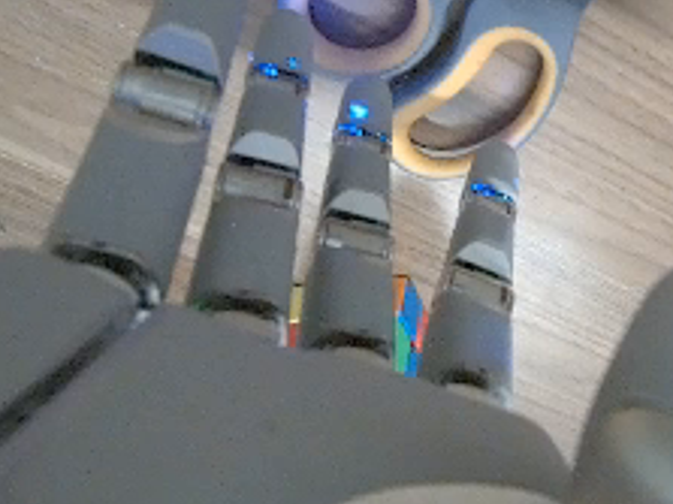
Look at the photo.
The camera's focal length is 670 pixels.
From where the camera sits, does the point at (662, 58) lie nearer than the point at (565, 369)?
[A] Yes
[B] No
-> A
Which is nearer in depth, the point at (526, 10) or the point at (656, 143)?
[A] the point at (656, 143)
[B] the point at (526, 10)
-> B
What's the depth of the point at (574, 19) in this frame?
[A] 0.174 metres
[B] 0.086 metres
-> A
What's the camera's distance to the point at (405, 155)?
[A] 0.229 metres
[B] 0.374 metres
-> A
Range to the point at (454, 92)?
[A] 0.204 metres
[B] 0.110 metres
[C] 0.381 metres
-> A
